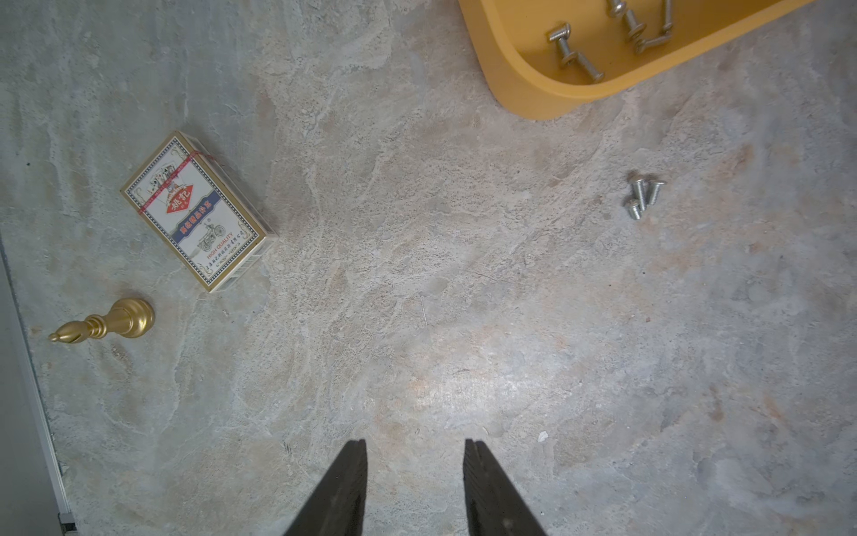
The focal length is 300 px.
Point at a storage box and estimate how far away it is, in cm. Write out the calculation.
Position in the image: (180, 190)
Endpoints: (166, 240), (231, 182)
Apparent size = sqrt((231 - 166)**2 + (240 - 182)**2) = 87 px
Real size ~ 5.8 cm
Distance from the camera = focal length * real size / apparent size = 300 * 5.8 / 87 = 20.0 cm
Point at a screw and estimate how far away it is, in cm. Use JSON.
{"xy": [644, 43], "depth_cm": 19.2}
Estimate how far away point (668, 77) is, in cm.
20.1
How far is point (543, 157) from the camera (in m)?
0.210
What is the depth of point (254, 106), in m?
0.210
